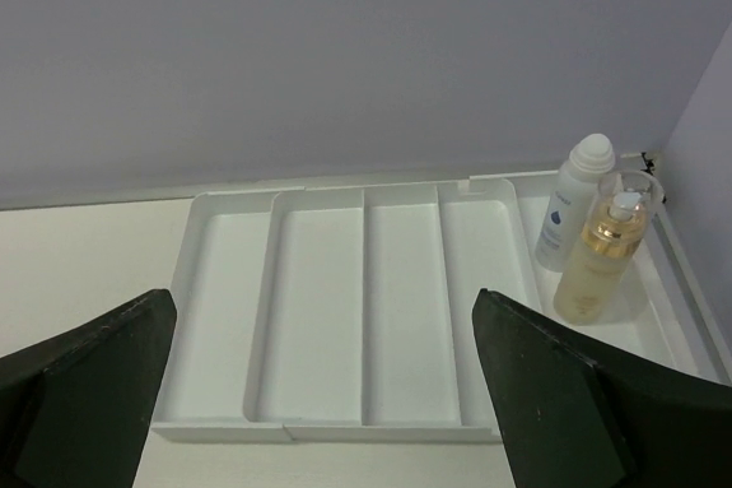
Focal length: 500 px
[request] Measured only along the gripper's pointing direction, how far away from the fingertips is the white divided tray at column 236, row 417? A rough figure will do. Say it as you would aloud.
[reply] nine centimetres
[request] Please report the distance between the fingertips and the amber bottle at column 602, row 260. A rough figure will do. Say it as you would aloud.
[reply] thirty-two centimetres
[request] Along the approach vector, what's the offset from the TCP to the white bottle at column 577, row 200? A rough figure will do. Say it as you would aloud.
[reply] twenty-one centimetres
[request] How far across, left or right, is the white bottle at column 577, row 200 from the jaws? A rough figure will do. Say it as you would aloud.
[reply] right by twenty-one centimetres
